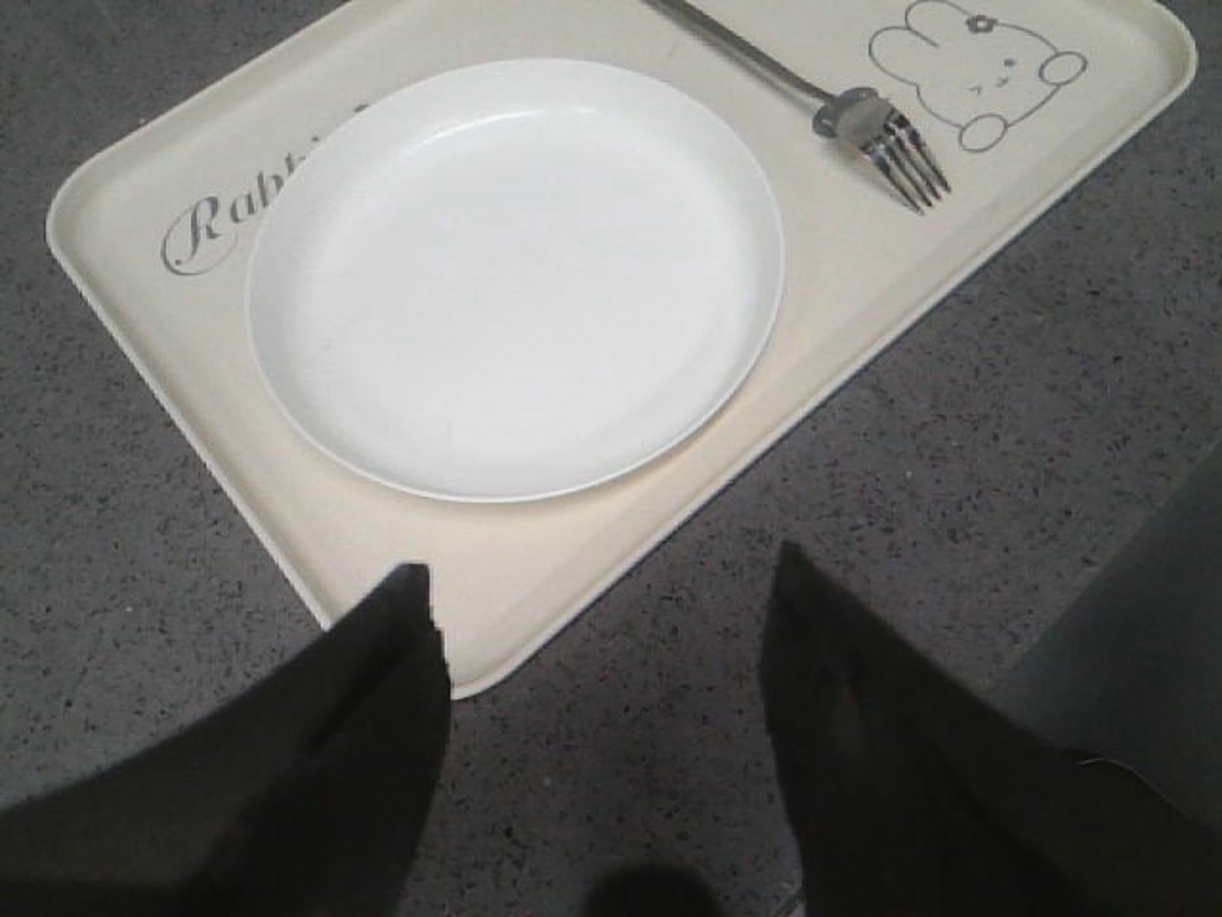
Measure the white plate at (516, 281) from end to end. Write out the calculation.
Physical size ≈ 18.4 cm
Edges: (249, 279), (781, 279)
Size in the image = 781 − 249 = 532 px
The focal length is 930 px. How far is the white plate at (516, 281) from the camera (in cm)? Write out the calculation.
Depth = focal length × physical size / size in the image = 930 × 18.4 / 532 = 32.2 cm
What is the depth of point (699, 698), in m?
0.27
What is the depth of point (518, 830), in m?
0.26
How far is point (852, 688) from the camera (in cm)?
9.1
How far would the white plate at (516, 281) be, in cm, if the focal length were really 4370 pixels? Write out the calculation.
Depth = focal length × physical size / size in the image = 4370 × 18.4 / 532 = 151.1 cm
